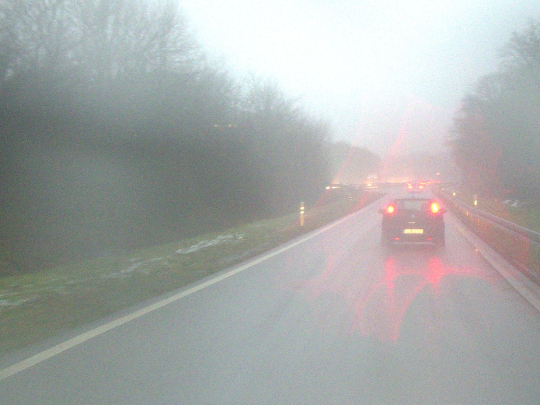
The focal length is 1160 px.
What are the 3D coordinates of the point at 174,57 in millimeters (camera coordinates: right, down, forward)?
(-3733, -5649, 45245)

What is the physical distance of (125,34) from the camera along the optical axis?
37951mm

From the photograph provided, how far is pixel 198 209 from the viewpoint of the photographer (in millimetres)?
48930

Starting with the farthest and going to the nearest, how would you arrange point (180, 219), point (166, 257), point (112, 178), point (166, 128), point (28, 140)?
point (180, 219)
point (166, 128)
point (112, 178)
point (28, 140)
point (166, 257)

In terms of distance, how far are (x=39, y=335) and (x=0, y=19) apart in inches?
784

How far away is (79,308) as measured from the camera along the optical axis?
51.2 ft

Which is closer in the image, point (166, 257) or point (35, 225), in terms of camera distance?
point (166, 257)

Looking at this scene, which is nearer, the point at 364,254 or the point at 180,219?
the point at 364,254

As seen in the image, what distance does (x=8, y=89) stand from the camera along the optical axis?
96.7ft

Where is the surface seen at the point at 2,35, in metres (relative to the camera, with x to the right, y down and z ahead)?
(-6.66, -4.14, 28.74)

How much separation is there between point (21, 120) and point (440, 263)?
11633 mm

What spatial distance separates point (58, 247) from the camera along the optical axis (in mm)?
32016

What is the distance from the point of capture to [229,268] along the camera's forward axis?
80.8 feet

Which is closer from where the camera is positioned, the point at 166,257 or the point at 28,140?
the point at 166,257

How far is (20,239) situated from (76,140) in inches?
141

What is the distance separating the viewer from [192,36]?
4551 centimetres

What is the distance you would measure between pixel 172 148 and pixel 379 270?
1732cm

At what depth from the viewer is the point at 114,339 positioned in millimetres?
12431

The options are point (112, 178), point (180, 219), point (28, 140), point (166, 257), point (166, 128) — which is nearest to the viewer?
point (166, 257)

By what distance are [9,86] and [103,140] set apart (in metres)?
7.31

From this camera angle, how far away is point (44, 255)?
30.3 m

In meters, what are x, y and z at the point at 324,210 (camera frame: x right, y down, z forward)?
(2.13, 0.29, 45.55)

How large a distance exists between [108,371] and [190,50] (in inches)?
1423
